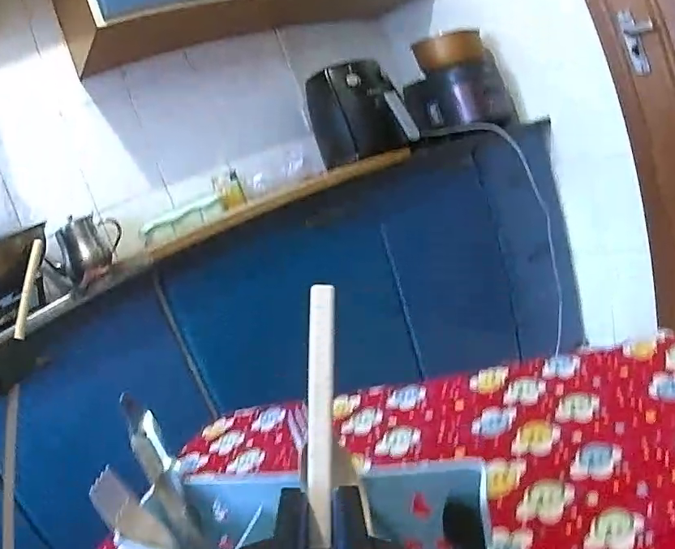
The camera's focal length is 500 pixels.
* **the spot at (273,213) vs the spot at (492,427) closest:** The spot at (492,427).
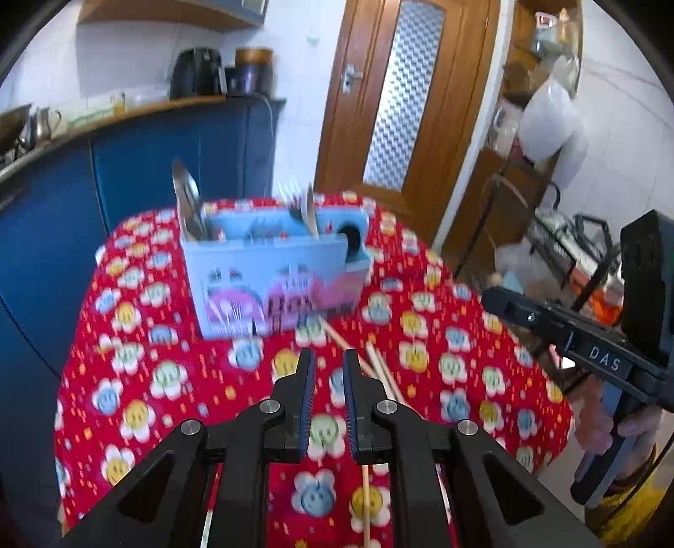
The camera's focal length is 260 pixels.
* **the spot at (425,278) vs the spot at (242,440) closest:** The spot at (242,440).
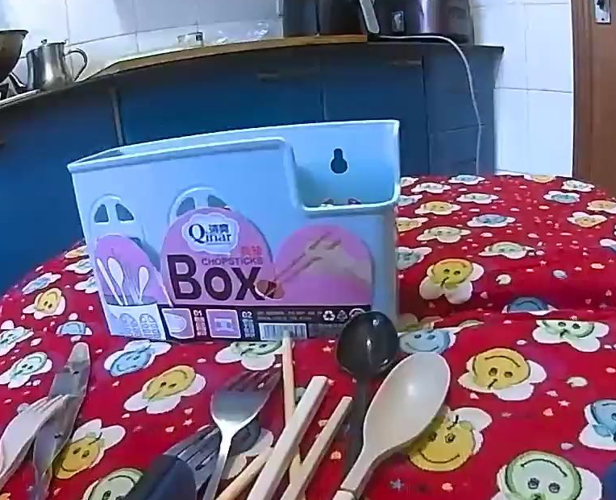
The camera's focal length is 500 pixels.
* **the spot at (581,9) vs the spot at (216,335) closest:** The spot at (216,335).
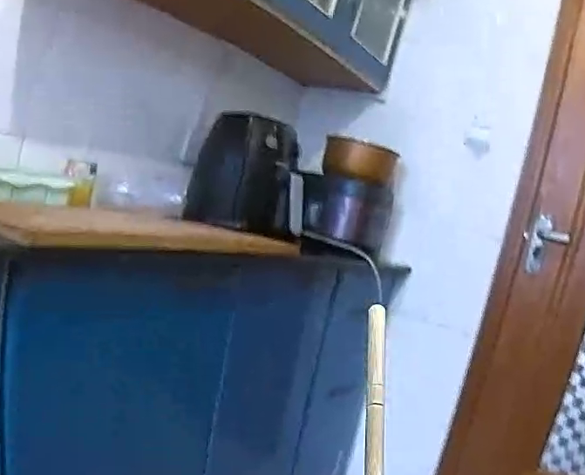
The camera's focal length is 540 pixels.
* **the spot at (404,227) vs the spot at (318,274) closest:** The spot at (318,274).
